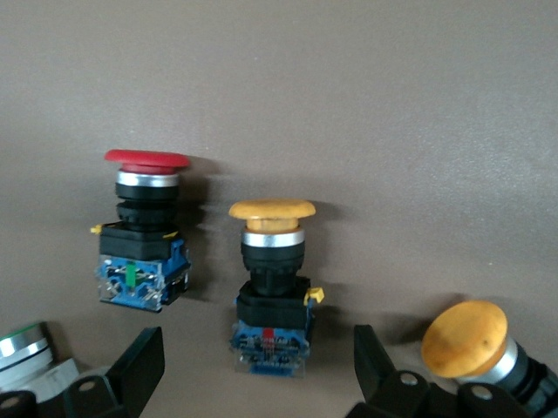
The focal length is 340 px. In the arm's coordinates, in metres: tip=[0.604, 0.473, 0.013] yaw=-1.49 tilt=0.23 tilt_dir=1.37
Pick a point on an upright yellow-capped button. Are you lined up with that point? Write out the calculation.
Upright yellow-capped button: at (271, 260)
Spot straight below the gripper: (258, 333)
Offset right in the image: about 0.011 m
Offset up in the image: about 0.039 m
Image right, in the arm's axes = (cos(yaw), sin(yaw)) = (cos(-1.49), sin(-1.49)) = (0.081, -0.997)
Image up, in the arm's axes = (-sin(yaw), cos(yaw)) = (0.997, 0.081)
Move = offset right * image right + offset up * image up = 0.011 * (0.081, -0.997) + 0.039 * (0.997, 0.081) = (0.040, -0.008) m
New position = tip + move = (0.604, 0.473) + (0.040, -0.008) = (0.644, 0.465) m
Distance to move = sqrt(0.040^2 + (-0.008)^2) = 0.041 m
Lined up (within 0.02 m)? 0.041 >= 0.02, so no
